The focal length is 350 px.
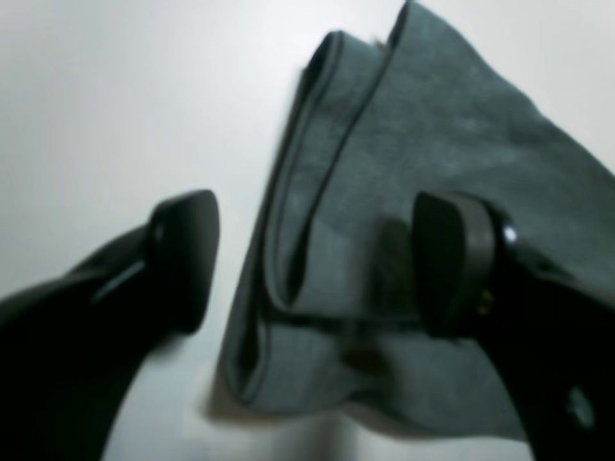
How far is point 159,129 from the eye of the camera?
0.113 metres

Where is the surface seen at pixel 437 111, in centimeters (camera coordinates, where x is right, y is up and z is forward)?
(5.0, 4.6, 13.2)

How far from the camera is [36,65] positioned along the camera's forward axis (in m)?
0.102

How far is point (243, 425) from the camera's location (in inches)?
4.99

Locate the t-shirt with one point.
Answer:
(415,166)

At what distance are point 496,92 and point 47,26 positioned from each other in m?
0.161

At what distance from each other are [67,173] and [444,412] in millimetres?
150

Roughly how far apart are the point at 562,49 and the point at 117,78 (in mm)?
190

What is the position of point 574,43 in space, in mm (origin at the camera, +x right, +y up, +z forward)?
(129, 90, 162)

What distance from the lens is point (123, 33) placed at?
10.8cm

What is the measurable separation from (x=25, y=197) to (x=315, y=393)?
0.104 m

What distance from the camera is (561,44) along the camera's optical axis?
160mm

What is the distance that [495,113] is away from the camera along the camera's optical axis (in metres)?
0.142

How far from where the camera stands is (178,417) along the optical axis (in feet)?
0.396

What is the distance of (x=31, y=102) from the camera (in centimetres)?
10.2
